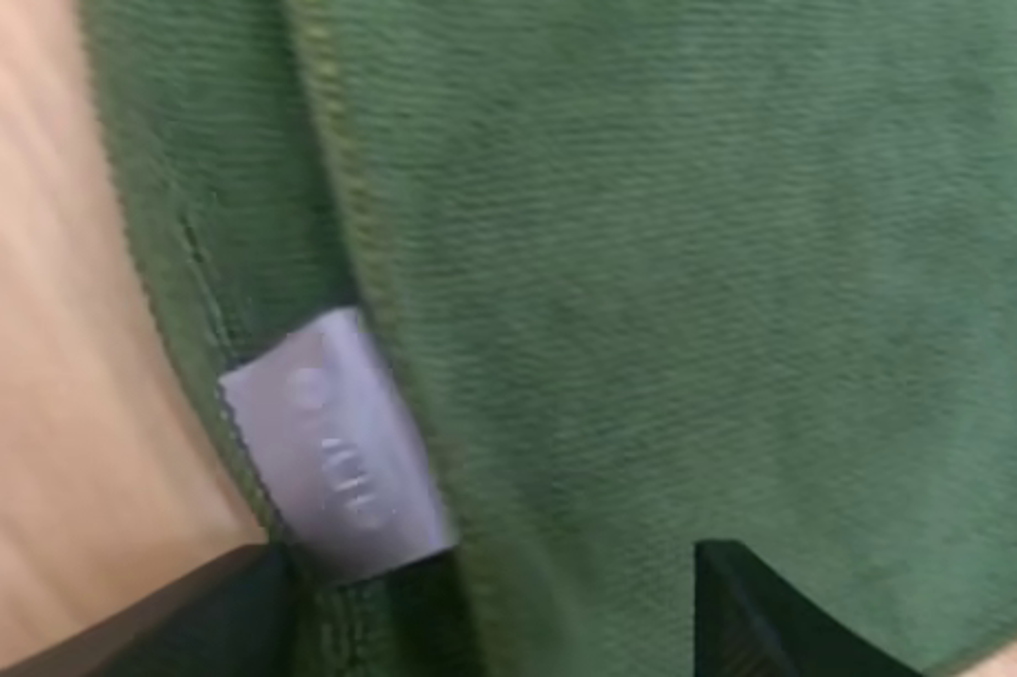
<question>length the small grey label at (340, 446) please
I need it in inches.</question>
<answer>1.4 inches</answer>
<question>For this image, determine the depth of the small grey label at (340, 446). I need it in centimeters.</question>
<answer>12.2 centimeters</answer>
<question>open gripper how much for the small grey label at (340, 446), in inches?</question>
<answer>0.9 inches</answer>
